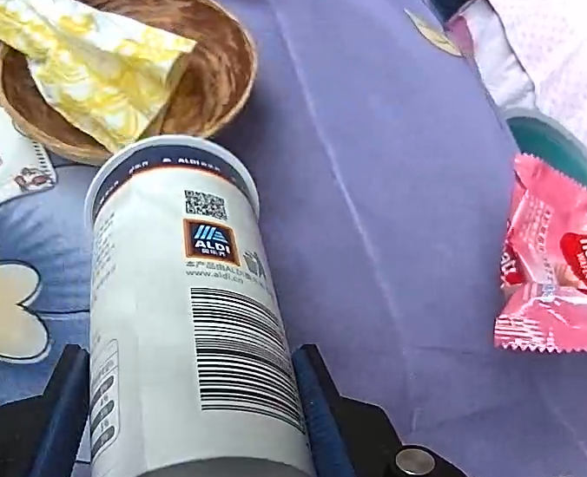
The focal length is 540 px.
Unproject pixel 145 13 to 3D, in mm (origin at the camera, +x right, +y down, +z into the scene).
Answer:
(-64, -103, 220)

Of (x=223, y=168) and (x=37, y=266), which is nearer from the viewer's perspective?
(x=223, y=168)

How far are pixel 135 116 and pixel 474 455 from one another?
19.9cm

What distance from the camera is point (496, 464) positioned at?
0.705 feet

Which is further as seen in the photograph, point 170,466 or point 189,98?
point 189,98

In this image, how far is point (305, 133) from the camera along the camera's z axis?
251 mm

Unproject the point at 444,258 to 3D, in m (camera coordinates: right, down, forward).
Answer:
(0.074, 0.010, 0.253)

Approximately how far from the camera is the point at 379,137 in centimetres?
27.2

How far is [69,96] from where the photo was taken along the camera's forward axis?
179 millimetres

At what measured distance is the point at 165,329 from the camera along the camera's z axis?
3.81 inches

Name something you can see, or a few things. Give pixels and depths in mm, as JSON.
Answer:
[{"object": "yellow napkin", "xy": [63, 38], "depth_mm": 173}, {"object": "white ALDI paper cup", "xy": [194, 324], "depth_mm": 98}, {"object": "purple flowered tablecloth", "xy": [376, 151], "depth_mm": 267}]

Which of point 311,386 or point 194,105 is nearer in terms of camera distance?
point 311,386

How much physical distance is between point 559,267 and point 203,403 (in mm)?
159

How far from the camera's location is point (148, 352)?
94 millimetres

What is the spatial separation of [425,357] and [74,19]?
197mm

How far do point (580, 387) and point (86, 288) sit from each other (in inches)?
10.22

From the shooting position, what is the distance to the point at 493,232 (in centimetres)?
28.0

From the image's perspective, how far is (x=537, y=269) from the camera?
19.0cm
